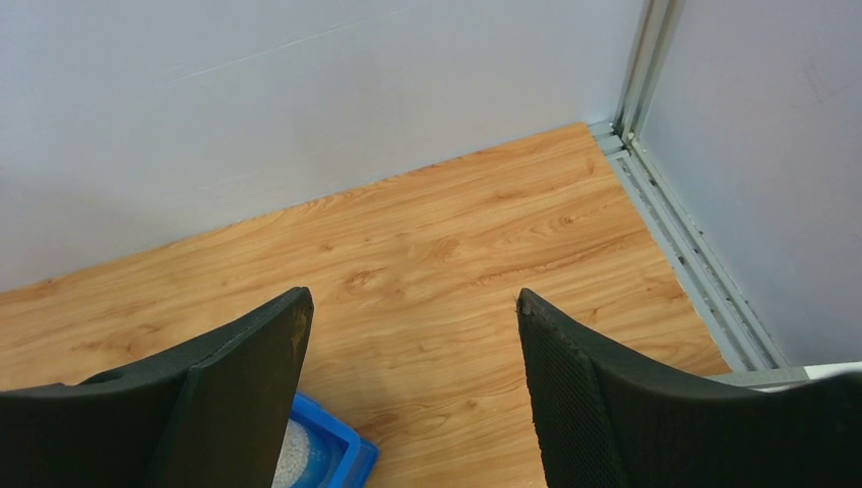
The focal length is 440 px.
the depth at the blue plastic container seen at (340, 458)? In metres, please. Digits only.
0.408

